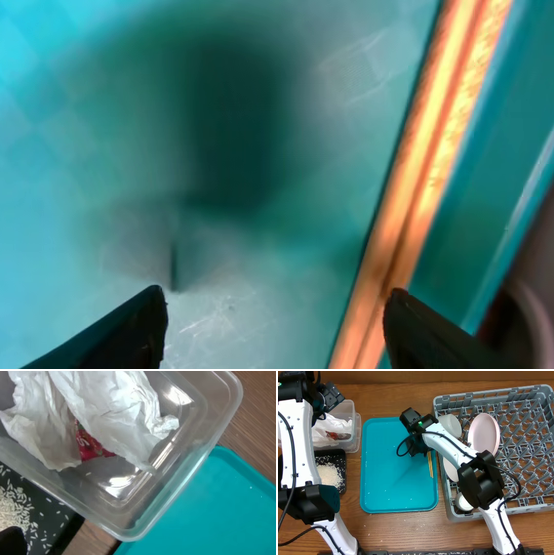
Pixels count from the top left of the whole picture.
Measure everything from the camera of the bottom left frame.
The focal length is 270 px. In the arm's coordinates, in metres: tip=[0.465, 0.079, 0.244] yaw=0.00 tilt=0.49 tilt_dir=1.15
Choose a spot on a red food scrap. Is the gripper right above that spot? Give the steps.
Red food scrap: at (87, 446)
Spot straight below the gripper: (114, 471)
Offset right in the picture: about -0.031 m
Offset up in the picture: about 0.032 m
Picture right, in the arm's axes = (cos(yaw), sin(yaw)) = (cos(0.00), sin(0.00)) = (1.000, 0.000)
Picture up, in the arm's axes = (-sin(yaw), cos(yaw)) = (0.000, 1.000)
Move = offset right * picture right + offset up * picture up = -0.031 * (1.000, 0.000) + 0.032 * (0.000, 1.000) = (-0.031, 0.032) m
Goal = tip + move = (0.465, 0.079) + (-0.031, 0.032) = (0.434, 0.111) m
Distance to move = sqrt((-0.031)^2 + 0.032^2) = 0.045 m
Lined up (within 0.02 m)? 0.045 >= 0.02, so no
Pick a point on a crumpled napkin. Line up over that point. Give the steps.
Crumpled napkin: at (97, 383)
Spot straight below the gripper: (114, 471)
Offset right in the picture: about -0.021 m
Offset up in the picture: about 0.100 m
Picture right, in the arm's axes = (cos(yaw), sin(yaw)) = (cos(0.00), sin(0.00)) = (1.000, 0.000)
Picture up, in the arm's axes = (-sin(yaw), cos(yaw)) = (0.000, 1.000)
Move = offset right * picture right + offset up * picture up = -0.021 * (1.000, 0.000) + 0.100 * (0.000, 1.000) = (-0.021, 0.100) m
Goal = tip + move = (0.465, 0.079) + (-0.021, 0.100) = (0.444, 0.179) m
Distance to move = sqrt((-0.021)^2 + 0.100^2) = 0.102 m
Lined up before the move (within 0.02 m)? 0.102 >= 0.02, so no
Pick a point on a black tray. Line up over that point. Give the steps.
Black tray: at (43, 514)
Spot straight below the gripper: (114, 471)
Offset right in the picture: about -0.083 m
Offset up in the picture: about -0.051 m
Picture right, in the arm's axes = (cos(yaw), sin(yaw)) = (cos(0.00), sin(0.00)) = (1.000, 0.000)
Picture up, in the arm's axes = (-sin(yaw), cos(yaw)) = (0.000, 1.000)
Move = offset right * picture right + offset up * picture up = -0.083 * (1.000, 0.000) + (-0.051) * (0.000, 1.000) = (-0.083, -0.051) m
Goal = tip + move = (0.465, 0.079) + (-0.083, -0.051) = (0.382, 0.028) m
Distance to move = sqrt((-0.083)^2 + (-0.051)^2) = 0.097 m
Lined up before the move (within 0.02 m)? 0.097 >= 0.02, so no
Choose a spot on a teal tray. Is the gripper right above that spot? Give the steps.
Teal tray: at (238, 529)
Spot straight below the gripper: (114, 471)
Offset right in the picture: about 0.169 m
Offset up in the picture: about -0.081 m
Picture right, in the arm's axes = (cos(yaw), sin(yaw)) = (cos(0.00), sin(0.00)) = (1.000, 0.000)
Picture up, in the arm's axes = (-sin(yaw), cos(yaw)) = (0.000, 1.000)
Move = offset right * picture right + offset up * picture up = 0.169 * (1.000, 0.000) + (-0.081) * (0.000, 1.000) = (0.169, -0.081) m
Goal = tip + move = (0.465, 0.079) + (0.169, -0.081) = (0.634, -0.002) m
Distance to move = sqrt(0.169^2 + (-0.081)^2) = 0.187 m
Lined up (within 0.02 m)? 0.187 >= 0.02, so no
